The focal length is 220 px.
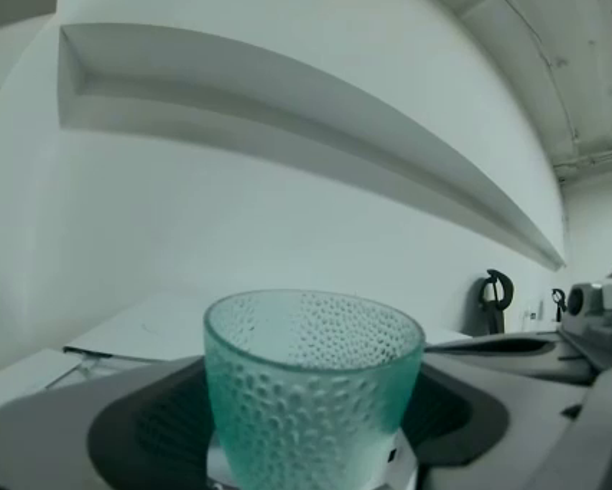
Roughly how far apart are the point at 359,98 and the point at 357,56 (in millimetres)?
100

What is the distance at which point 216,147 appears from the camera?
433mm

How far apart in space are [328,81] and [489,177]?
2.228 feet

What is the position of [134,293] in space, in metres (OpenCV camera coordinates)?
(-0.328, 0.092, 0.348)

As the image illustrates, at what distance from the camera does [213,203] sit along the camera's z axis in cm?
42.4

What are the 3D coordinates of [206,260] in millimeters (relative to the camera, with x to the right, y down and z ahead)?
(-199, 31, 410)

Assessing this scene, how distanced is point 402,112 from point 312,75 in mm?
231

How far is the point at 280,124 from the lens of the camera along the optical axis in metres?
0.497

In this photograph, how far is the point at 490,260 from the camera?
0.913 metres

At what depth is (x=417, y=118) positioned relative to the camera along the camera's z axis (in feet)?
1.526

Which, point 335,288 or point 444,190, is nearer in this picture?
point 335,288

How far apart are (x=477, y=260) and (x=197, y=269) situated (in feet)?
3.630

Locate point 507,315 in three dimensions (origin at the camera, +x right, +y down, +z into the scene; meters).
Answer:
(1.211, 0.420, 0.974)

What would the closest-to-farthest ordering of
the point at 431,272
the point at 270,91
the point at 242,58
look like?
1. the point at 242,58
2. the point at 270,91
3. the point at 431,272

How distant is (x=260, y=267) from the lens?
0.454 m

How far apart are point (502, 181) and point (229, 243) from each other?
1024mm

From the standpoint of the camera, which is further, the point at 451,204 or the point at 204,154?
the point at 451,204

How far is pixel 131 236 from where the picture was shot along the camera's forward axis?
13.98 inches

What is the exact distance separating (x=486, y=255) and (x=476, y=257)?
0.129 meters

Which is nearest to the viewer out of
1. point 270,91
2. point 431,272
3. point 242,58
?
point 242,58

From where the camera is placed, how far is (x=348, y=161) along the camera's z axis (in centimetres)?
57.2

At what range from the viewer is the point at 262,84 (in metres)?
0.413

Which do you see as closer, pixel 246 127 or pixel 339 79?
pixel 339 79
